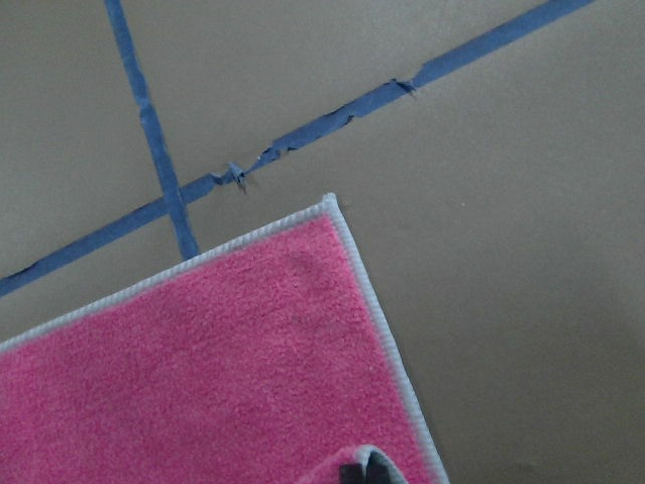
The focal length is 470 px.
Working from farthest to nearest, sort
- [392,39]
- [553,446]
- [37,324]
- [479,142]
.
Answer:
[37,324], [392,39], [479,142], [553,446]

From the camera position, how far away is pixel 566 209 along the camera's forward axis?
193mm

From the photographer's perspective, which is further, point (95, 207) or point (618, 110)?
point (95, 207)

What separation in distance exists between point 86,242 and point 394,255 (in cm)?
16.8

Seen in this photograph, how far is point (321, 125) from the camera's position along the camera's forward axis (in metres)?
0.230

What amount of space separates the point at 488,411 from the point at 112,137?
0.237 metres

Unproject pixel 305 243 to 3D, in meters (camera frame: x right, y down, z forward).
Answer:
(-0.008, 0.000, 0.219)

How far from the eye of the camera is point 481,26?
218 millimetres

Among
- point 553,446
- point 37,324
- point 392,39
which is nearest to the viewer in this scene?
point 553,446

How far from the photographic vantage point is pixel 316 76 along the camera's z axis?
0.236 metres

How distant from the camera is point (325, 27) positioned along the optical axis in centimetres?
24.1

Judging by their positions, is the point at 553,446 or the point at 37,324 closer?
the point at 553,446

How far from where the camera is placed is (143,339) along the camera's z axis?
0.231 metres

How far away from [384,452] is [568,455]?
7.0cm

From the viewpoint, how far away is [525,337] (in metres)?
0.188

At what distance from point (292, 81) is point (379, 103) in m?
0.048

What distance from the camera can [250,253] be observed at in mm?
225

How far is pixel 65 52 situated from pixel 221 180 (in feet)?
0.475

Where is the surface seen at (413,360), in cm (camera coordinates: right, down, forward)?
(3.8, 5.0, 19.8)

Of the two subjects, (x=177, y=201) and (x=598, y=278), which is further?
(x=177, y=201)

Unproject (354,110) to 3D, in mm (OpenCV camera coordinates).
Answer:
(16, -64, 227)

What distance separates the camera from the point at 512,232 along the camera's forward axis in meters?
0.197

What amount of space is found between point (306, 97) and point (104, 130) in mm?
121
